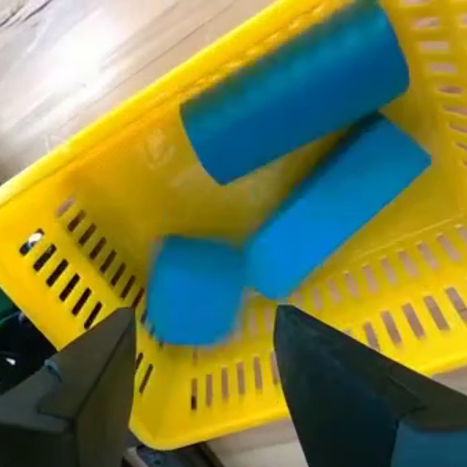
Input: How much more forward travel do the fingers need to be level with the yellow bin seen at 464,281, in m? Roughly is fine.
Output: 0.04
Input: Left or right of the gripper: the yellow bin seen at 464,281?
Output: right
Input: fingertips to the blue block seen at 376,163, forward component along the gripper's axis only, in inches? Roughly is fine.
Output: 2
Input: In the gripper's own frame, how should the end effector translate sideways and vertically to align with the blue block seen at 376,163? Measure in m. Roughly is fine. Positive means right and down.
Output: 0.06, -0.03
